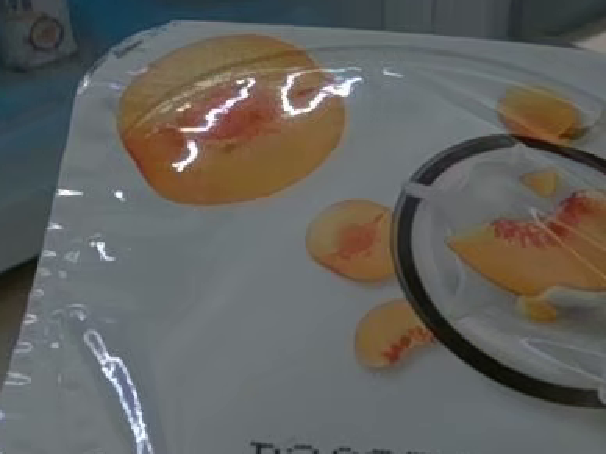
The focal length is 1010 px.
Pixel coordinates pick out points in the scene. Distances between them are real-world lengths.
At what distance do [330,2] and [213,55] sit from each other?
1.711 ft

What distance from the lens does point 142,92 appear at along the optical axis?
0.11 metres

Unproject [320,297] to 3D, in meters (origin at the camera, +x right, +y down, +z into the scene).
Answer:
(0.001, 0.007, 0.095)

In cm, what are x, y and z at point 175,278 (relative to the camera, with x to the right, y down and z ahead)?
(-1.2, 0.5, 9.6)

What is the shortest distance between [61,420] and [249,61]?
4.5 centimetres

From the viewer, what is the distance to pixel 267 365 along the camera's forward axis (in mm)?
90

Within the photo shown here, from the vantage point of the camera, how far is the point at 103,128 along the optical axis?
10.6 centimetres

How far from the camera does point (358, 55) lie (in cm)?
11.2

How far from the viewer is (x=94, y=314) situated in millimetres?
94

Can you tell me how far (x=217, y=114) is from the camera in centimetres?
10.8

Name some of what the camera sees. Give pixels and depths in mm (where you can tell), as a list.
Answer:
- small carton (30, 10): 563 mm
- cup (381, 378)

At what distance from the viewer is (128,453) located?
85 mm

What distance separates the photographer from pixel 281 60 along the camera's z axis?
111 mm
